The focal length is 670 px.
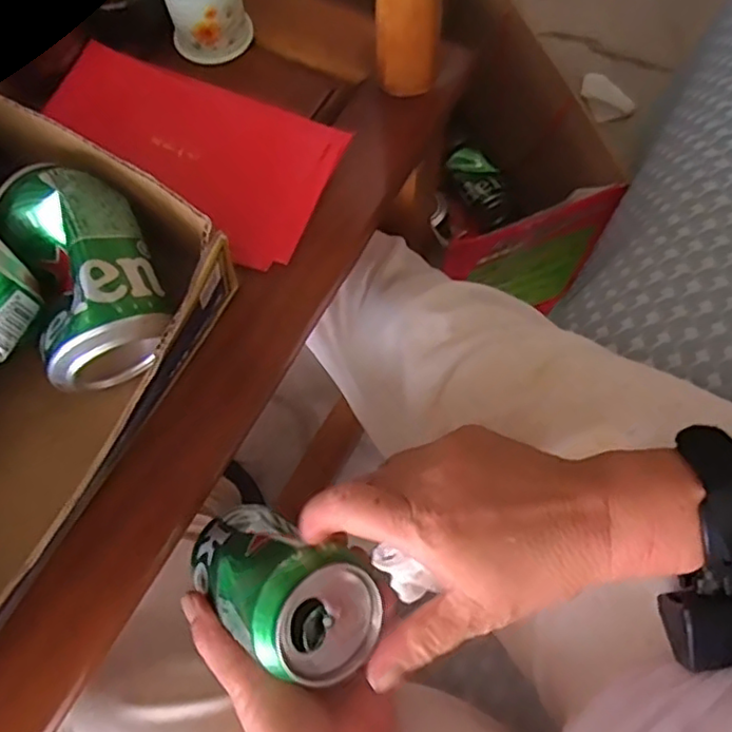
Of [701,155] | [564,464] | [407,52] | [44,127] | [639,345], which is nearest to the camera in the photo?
[564,464]

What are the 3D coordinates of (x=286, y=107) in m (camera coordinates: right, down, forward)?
(-0.050, -0.164, 0.426)

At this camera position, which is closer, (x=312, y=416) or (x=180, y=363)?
(x=180, y=363)

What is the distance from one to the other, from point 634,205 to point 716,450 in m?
0.324

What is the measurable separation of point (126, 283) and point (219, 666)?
7.52 inches

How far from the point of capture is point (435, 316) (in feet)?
1.317

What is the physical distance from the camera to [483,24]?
0.786m

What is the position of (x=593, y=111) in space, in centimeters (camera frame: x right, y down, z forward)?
(33.8, -37.9, 100.0)

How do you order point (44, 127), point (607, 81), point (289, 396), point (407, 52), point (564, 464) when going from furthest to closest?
point (607, 81)
point (289, 396)
point (407, 52)
point (44, 127)
point (564, 464)

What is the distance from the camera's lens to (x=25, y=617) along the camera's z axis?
1.024ft

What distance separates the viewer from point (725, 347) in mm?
427

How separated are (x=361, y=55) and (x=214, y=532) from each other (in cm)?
30.7

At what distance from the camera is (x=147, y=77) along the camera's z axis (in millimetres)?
426

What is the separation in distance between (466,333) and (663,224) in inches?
8.02

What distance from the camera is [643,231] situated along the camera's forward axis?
0.503 m

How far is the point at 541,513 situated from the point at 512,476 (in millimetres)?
19

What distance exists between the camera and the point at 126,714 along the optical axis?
0.357m

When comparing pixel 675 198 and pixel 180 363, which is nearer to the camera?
pixel 180 363

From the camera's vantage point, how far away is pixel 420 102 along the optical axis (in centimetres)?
42.5

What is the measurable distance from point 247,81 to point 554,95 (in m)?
0.405

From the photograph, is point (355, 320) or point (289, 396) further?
point (289, 396)

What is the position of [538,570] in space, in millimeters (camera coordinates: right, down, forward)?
(70, 83, 272)

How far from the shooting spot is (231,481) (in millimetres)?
783
